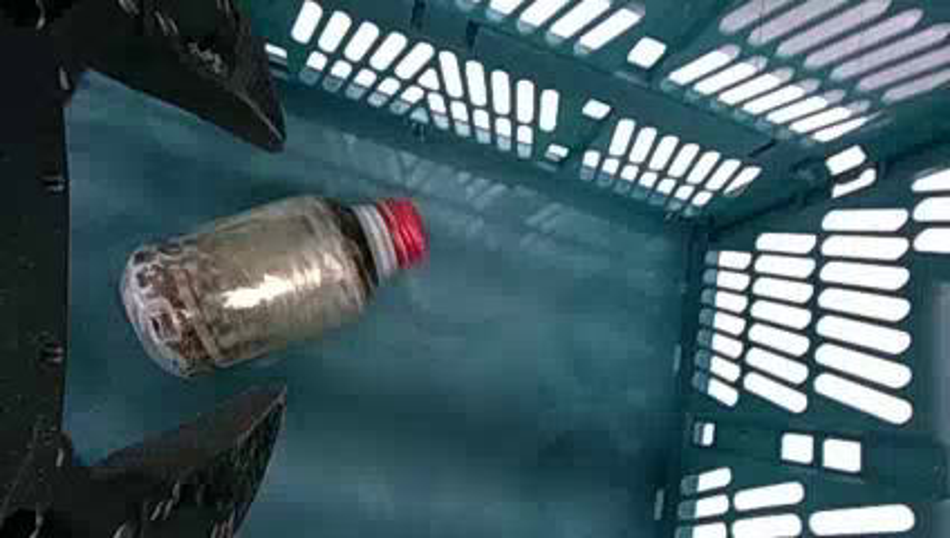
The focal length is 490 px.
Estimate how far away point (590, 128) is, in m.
0.264
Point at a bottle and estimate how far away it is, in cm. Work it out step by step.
Position in the image: (254, 281)
Edges: (131, 323), (423, 226)
Apparent size = sqrt((423 - 131)^2 + (323 - 226)^2) = 308 px
Actual size ≈ 14.0 cm
Depth = focal length * actual size / apparent size = 490 * 14.0 / 308 = 22.3 cm
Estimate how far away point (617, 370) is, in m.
0.325
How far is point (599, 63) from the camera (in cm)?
21.0
